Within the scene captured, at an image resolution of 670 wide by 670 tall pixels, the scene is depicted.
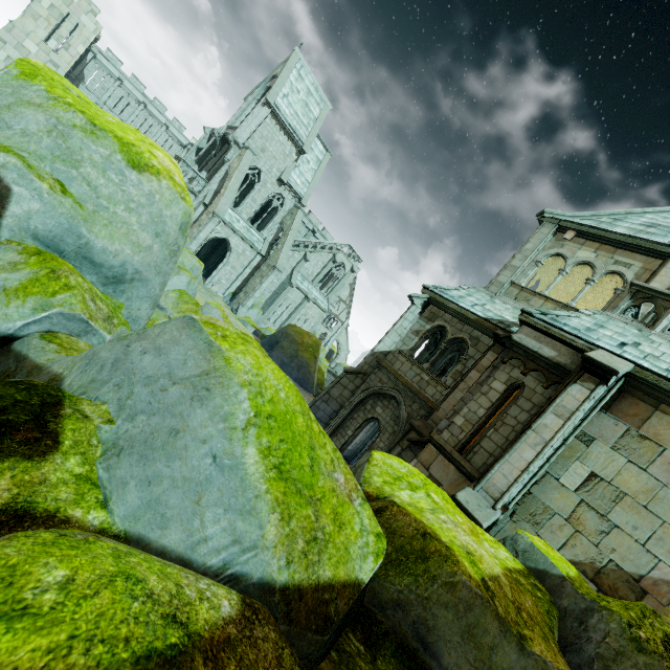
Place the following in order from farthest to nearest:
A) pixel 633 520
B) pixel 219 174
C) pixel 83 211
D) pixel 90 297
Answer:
pixel 219 174
pixel 633 520
pixel 83 211
pixel 90 297

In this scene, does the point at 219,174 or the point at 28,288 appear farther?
the point at 219,174

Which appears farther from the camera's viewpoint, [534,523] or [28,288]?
[534,523]

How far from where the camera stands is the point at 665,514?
6445 mm

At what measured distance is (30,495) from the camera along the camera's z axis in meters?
1.45

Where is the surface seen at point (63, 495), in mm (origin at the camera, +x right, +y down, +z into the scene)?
(-1246, 737, 1536)

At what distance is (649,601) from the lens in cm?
608

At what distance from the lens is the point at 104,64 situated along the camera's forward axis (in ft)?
153

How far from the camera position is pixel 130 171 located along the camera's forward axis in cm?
376

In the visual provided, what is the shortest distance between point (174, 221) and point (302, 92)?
32.8m

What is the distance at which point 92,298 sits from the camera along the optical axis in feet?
10.6

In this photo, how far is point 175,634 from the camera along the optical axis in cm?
88

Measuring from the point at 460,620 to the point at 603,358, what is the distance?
7.17 metres

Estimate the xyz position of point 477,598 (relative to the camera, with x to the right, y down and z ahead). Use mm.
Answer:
(1076, 1983, 2523)

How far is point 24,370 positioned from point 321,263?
38.2 metres

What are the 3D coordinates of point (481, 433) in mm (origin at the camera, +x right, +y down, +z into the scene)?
(3876, 2626, 8891)

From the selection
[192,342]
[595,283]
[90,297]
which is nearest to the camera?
[192,342]

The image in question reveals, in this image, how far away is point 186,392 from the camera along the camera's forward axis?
1.96 metres

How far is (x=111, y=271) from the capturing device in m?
3.85

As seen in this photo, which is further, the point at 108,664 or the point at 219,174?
the point at 219,174

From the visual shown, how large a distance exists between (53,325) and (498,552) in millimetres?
5312

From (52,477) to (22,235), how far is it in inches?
112

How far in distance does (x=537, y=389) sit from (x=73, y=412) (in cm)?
952
